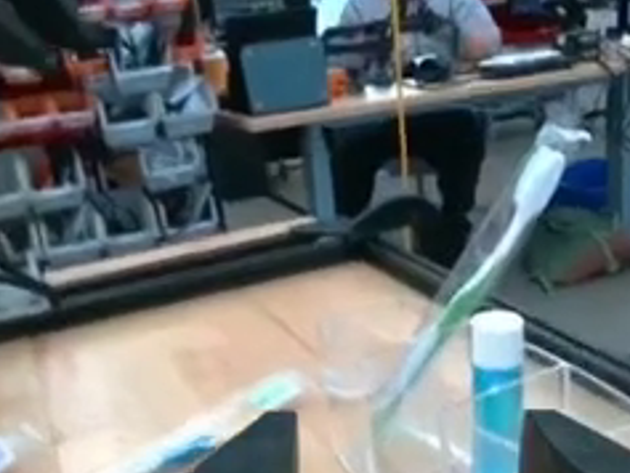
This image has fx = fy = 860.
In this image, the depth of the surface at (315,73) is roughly 93.8 in.
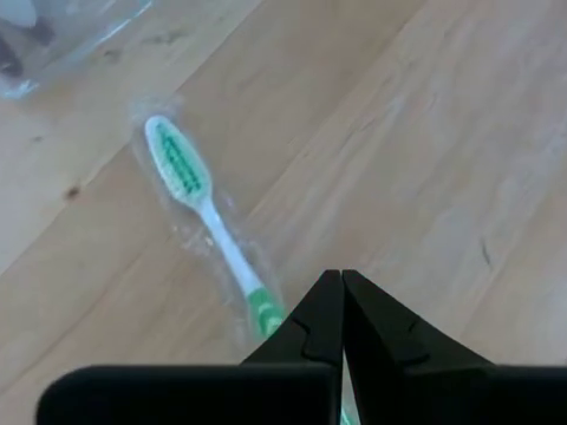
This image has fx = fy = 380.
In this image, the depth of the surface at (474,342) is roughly 5.7 in.
